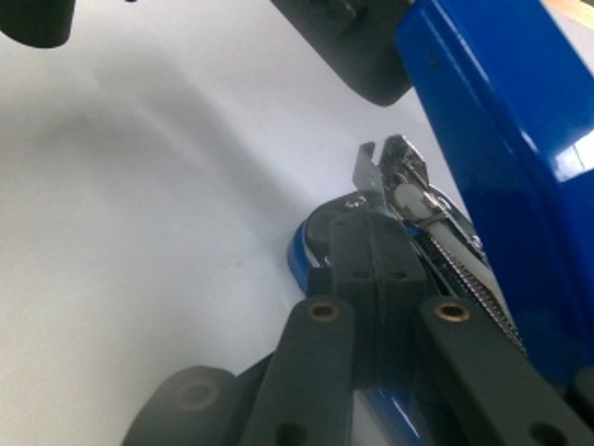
**Give me the depth of the surface at (340, 114).**
About 18.7 centimeters

**Find the distance between the surface at (507, 173) and the camera.**
About 6.9 centimeters

**depth from camera for the surface at (251, 251)**
About 13.7 centimeters

**does the surface at (238, 26) exceed 57 centimeters in distance from the camera**
No

**Camera-to-surface at (444, 337) range?**
About 5.9 centimeters

**distance camera the surface at (570, 350)**
About 7.1 centimeters

**How far does the camera sit from the surface at (507, 45)?**
About 6.9 centimeters

